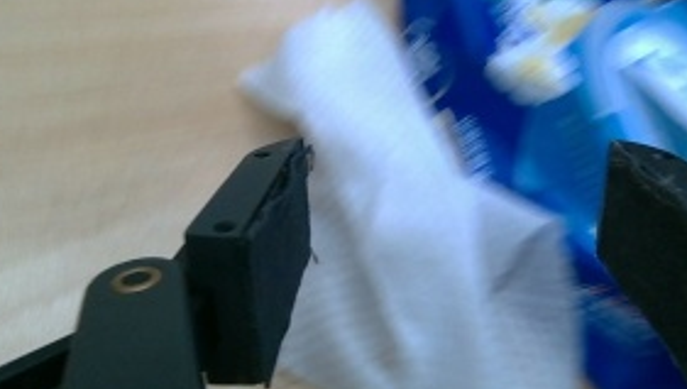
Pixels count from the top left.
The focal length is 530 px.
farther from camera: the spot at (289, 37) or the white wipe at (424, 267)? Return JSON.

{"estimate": "spot at (289, 37)"}

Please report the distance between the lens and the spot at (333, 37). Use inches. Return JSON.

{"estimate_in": 7}

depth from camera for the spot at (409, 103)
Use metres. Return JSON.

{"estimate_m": 0.17}

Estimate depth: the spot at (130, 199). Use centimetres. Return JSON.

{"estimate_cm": 16}

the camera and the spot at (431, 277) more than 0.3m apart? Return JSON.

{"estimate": false}

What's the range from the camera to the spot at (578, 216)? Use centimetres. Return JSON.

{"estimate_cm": 15}

